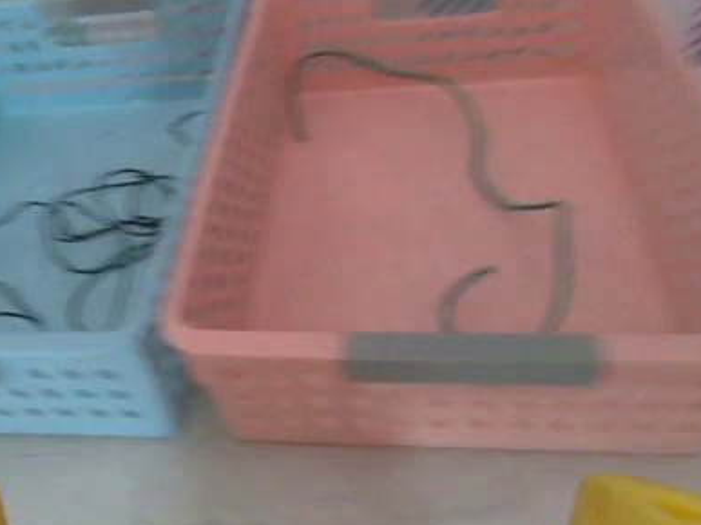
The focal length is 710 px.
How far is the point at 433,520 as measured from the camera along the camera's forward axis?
27.7 centimetres

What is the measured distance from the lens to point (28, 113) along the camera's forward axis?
49.4 centimetres

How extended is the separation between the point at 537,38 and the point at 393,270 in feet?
0.633

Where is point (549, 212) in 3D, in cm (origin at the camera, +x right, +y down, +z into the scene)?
(10.3, -2.6, 38.5)

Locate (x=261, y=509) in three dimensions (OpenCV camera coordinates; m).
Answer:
(-0.036, 0.098, 0.283)

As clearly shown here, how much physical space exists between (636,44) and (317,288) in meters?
0.209

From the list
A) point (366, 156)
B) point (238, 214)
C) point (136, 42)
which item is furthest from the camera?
point (136, 42)

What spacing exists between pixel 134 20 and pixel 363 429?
312mm

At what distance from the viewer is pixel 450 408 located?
0.266 metres

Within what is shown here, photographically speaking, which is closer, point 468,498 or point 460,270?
point 468,498

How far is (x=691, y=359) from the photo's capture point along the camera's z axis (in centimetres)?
22.3

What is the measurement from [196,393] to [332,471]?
0.074m

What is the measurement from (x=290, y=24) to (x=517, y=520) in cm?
31.8

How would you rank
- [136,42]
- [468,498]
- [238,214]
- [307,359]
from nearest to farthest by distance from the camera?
[307,359], [468,498], [238,214], [136,42]

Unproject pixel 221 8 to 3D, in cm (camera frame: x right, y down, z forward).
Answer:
(-8.2, -16.1, 44.2)

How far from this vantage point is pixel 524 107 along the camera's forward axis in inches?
17.71

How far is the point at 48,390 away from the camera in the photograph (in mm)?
275

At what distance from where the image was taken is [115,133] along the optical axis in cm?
47.0

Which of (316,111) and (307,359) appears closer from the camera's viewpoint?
(307,359)

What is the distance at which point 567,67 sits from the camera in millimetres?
463

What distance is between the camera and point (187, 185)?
296 millimetres

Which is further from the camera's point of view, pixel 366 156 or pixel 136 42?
pixel 136 42

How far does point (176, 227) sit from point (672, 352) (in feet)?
0.589
